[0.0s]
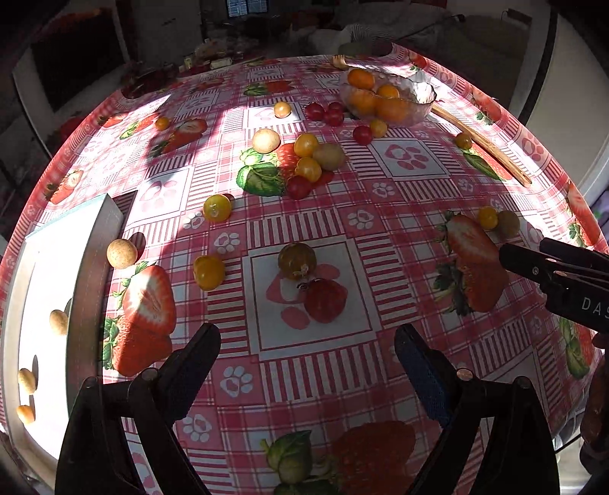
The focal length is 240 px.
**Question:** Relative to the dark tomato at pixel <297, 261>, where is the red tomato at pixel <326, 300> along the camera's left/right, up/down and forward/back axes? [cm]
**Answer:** 1.5 cm to the right; 2.0 cm down; 1.1 cm back

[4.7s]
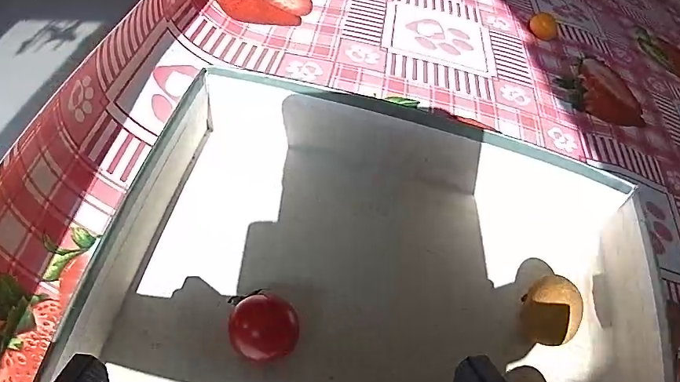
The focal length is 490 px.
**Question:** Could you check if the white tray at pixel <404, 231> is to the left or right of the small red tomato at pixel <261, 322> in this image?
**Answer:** Right

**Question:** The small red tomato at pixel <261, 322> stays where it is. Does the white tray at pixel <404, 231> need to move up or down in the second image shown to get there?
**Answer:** Down

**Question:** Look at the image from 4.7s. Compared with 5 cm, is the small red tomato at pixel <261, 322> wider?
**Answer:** No

